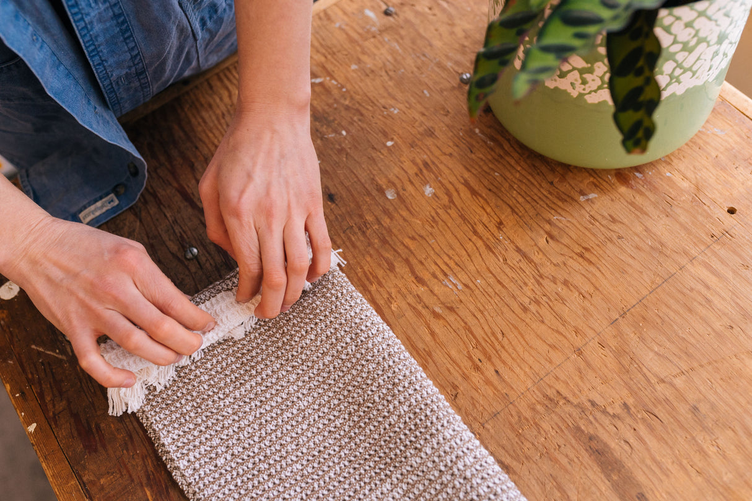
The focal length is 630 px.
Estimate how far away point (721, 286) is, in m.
0.723
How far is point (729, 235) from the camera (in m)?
0.749
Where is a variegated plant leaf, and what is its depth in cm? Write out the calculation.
Location: (635, 80)
Endpoints: (633, 152), (638, 10)
Span in the image = √((638 − 633)² + (152 − 10)²) = 142 px
Real span ≈ 11.5 cm
Distance from the camera = focal length × real span ÷ span in the image = 630 × 11.5 ÷ 142 = 51.0 cm
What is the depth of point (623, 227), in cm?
76.6
